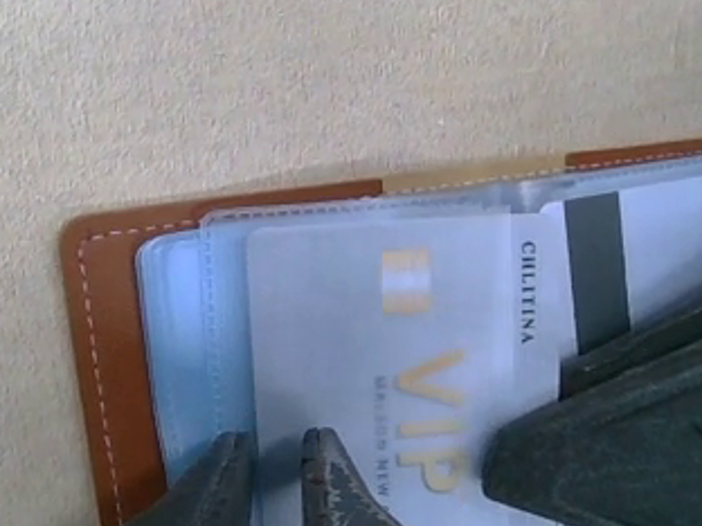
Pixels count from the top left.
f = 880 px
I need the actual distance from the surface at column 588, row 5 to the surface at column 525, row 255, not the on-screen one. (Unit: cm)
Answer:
Around 5.5 centimetres
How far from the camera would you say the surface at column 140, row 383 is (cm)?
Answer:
Around 14.4 centimetres
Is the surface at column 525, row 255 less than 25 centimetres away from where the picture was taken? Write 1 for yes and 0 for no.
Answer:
1
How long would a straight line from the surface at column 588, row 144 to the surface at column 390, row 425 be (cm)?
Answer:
Around 7.3 centimetres
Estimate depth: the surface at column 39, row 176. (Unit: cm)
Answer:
Around 13.6 centimetres
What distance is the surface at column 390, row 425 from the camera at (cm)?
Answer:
Around 15.8 centimetres
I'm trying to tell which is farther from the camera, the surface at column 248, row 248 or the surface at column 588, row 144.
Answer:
The surface at column 588, row 144
